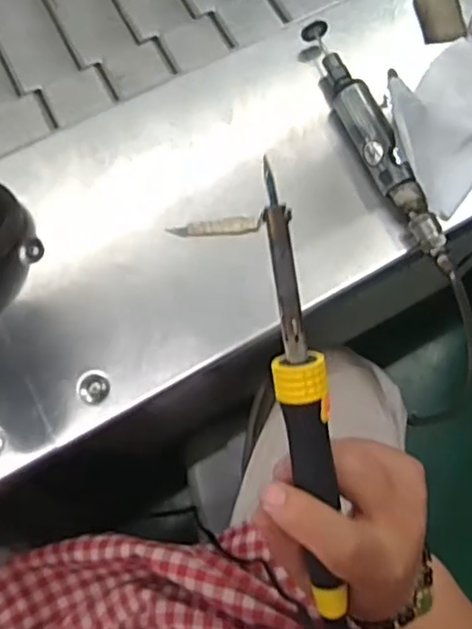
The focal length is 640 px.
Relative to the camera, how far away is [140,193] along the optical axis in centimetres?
54.6

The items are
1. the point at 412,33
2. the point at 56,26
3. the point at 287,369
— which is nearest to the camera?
the point at 287,369

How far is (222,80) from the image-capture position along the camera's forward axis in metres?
0.575

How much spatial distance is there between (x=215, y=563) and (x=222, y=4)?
535mm

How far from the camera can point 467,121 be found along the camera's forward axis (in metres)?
0.525

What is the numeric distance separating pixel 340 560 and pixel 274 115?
0.391m

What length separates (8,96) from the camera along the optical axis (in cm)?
61.9

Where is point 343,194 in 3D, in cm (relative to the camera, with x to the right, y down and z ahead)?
(9.3, -10.4, 53.6)

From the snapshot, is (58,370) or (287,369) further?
(58,370)

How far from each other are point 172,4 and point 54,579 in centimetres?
57.1

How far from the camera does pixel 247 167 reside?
543 millimetres

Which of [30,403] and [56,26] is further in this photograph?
[56,26]

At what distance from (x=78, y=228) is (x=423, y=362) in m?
0.875

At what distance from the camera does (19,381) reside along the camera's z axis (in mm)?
513

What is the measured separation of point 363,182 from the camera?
0.537 m

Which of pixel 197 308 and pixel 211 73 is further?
pixel 211 73

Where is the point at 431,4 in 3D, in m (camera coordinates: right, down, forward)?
(0.187, -0.298, 0.572)

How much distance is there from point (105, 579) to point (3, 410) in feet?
0.638

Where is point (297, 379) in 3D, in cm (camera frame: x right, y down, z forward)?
(2.7, 2.8, 28.4)

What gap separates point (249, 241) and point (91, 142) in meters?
0.176

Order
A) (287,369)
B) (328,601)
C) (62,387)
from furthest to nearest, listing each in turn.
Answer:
(62,387) > (328,601) > (287,369)

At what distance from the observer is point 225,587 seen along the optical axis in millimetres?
518

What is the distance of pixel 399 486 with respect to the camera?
1.050ft
